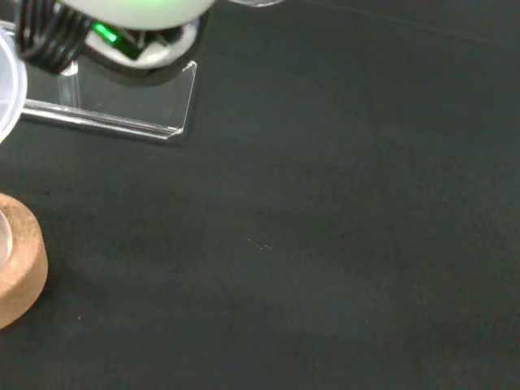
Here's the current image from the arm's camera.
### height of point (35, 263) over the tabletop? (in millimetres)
around 25 mm

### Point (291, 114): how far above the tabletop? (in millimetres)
around 0 mm

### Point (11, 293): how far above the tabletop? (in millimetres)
around 23 mm

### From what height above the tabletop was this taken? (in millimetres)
around 274 mm

